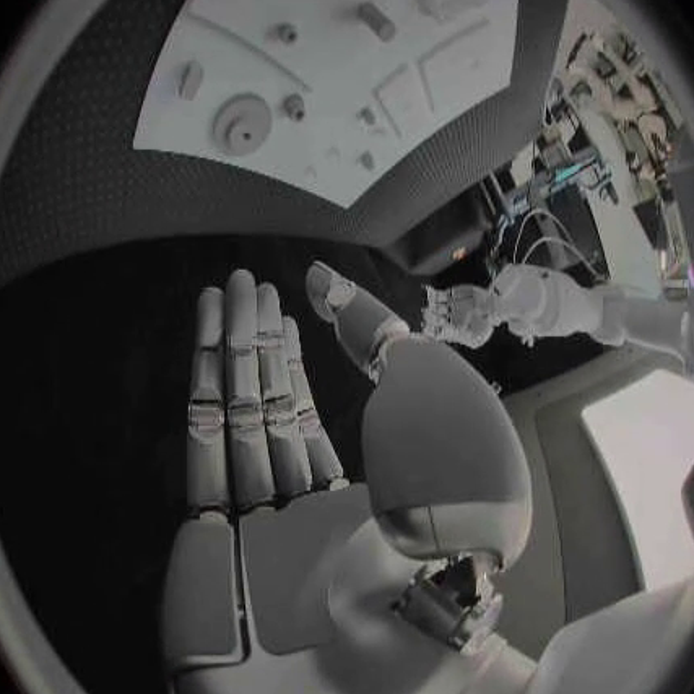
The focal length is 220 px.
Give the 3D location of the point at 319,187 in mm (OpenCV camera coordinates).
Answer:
(-47, -219, 339)

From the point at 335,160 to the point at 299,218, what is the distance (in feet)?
0.419

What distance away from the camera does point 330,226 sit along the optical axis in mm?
486

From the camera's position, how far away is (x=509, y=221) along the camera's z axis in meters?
0.848

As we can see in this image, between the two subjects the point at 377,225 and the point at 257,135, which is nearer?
the point at 257,135

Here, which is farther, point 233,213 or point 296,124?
point 233,213

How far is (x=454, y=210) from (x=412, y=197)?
0.926 meters

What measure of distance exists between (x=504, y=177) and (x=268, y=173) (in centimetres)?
219.3

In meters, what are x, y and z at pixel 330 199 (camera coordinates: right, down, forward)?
(-0.031, -0.227, 0.385)

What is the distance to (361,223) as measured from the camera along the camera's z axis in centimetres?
55.0

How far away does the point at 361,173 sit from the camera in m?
0.354

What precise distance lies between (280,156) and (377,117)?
0.467 feet

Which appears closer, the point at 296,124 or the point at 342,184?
the point at 296,124

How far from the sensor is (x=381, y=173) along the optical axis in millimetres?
377

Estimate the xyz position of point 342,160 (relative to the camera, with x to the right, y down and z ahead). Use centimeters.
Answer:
(-0.8, -23.7, 30.1)

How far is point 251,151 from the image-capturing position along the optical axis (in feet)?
0.627

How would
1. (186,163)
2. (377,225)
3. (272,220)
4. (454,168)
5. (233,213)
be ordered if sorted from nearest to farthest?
(186,163)
(233,213)
(272,220)
(454,168)
(377,225)

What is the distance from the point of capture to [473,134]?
0.344 metres

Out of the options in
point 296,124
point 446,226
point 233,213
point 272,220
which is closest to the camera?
point 296,124

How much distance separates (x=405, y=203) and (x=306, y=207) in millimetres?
320

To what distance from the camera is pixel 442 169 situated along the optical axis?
1.479ft

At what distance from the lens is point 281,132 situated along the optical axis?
20.7 centimetres

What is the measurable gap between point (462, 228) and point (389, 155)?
3.721 ft
